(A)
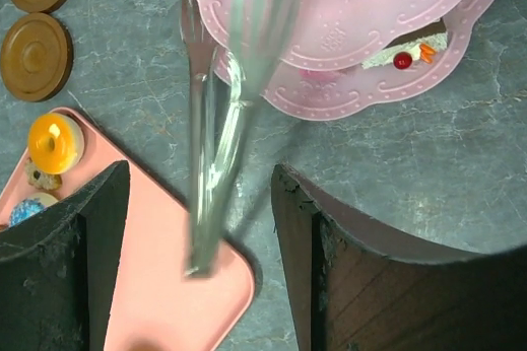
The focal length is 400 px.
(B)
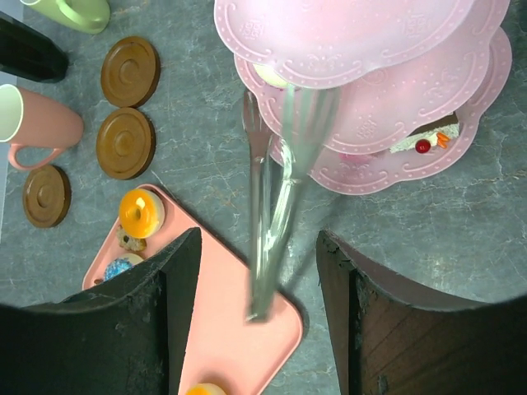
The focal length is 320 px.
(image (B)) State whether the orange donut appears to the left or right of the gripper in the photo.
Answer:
left
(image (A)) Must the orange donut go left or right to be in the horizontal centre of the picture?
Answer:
right
